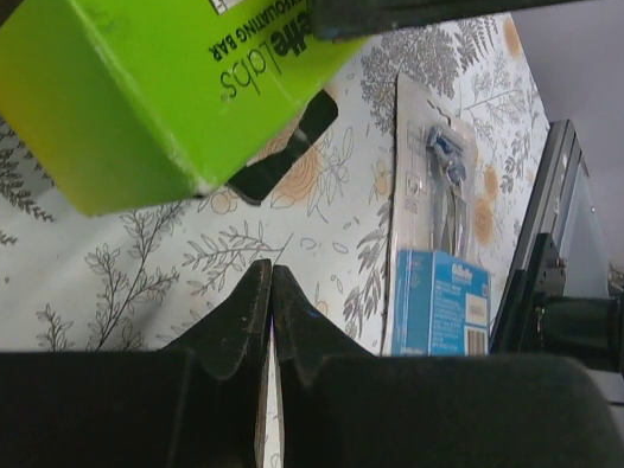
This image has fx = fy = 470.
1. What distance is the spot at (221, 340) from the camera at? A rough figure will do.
Approximately 84 mm
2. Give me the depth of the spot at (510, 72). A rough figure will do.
Approximately 461 mm
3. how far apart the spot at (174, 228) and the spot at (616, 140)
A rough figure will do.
Approximately 603 mm
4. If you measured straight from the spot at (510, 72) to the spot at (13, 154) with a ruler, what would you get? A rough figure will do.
Approximately 454 mm
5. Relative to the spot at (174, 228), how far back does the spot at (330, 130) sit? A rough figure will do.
Approximately 74 mm
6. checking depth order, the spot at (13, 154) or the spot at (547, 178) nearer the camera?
The spot at (13, 154)
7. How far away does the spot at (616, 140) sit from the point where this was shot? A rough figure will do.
Approximately 588 mm
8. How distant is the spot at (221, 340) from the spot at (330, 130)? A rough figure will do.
Approximately 179 mm
